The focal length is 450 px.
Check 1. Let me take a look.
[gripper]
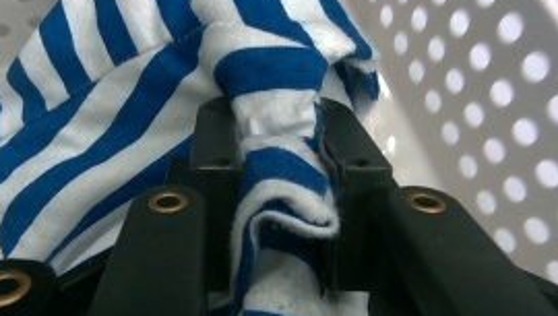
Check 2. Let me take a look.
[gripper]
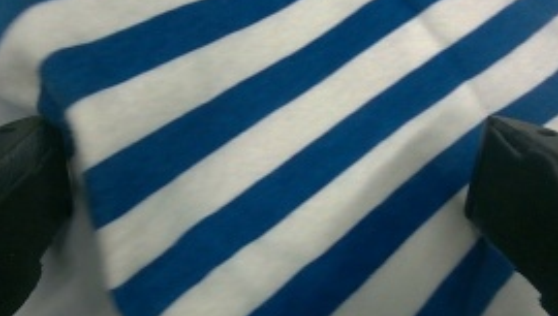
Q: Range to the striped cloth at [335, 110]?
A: 0.095 metres
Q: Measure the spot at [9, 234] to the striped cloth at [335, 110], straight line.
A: 0.065 metres
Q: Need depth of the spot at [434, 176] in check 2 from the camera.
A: 0.101 metres
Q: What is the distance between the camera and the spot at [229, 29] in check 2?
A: 0.089 metres
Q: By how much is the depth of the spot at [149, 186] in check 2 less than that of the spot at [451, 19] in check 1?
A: 0.096 metres
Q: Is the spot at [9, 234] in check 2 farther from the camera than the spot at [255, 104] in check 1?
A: No
